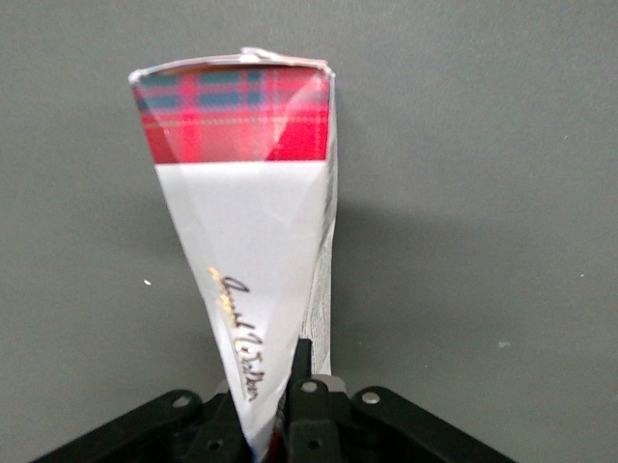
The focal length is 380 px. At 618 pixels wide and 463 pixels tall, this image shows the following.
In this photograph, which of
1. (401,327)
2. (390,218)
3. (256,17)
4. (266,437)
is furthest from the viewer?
(401,327)

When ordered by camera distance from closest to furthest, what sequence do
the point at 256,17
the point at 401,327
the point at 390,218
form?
the point at 256,17 < the point at 390,218 < the point at 401,327

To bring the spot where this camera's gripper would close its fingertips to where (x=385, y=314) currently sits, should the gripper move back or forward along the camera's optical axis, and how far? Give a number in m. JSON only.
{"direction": "forward", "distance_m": 0.049}

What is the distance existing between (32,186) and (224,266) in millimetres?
160

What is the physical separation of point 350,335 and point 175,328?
0.102m

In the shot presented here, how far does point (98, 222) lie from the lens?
198 millimetres

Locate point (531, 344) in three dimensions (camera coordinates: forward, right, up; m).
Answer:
(0.218, 0.129, -0.063)

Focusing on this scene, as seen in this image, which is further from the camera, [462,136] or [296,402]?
[462,136]

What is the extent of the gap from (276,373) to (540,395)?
8.05 inches

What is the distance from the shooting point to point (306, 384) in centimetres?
11.8

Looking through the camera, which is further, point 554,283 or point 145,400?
point 145,400

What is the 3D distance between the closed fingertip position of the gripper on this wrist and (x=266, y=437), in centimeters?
6.1

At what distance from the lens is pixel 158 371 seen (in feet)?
0.745

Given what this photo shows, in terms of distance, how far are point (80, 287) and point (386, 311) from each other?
173mm

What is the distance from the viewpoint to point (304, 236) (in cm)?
9.7

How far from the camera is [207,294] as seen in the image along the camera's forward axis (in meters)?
0.098

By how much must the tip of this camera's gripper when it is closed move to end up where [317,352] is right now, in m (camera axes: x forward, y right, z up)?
(0.041, 0.015, -0.011)

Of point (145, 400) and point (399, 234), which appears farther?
point (145, 400)

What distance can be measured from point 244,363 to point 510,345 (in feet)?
0.597

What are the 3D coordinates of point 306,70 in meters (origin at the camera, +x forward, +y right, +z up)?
(0.089, -0.001, 0.039)

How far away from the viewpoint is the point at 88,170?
0.189m

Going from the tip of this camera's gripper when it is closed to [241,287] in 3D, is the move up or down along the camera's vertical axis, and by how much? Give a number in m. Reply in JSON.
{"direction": "up", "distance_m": 0.039}

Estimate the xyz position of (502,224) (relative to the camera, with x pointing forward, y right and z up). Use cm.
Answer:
(19.5, 10.0, 0.6)

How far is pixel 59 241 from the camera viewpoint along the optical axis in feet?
0.660

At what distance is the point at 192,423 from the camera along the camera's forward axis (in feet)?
0.344

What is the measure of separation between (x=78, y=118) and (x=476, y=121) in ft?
0.632

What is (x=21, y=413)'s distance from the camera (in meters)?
0.238
